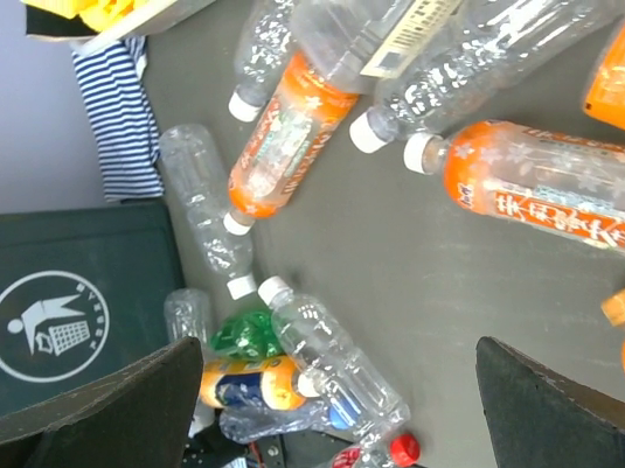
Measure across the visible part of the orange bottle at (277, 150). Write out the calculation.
Physical span ≈ 6.0 cm
Opposite edges: (252, 133), (306, 170)
Apparent span = √((306 - 252)² + (170 - 133)²) = 65 px
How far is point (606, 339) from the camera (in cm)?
33.5
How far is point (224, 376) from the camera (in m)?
0.585
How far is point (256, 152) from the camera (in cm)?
43.1
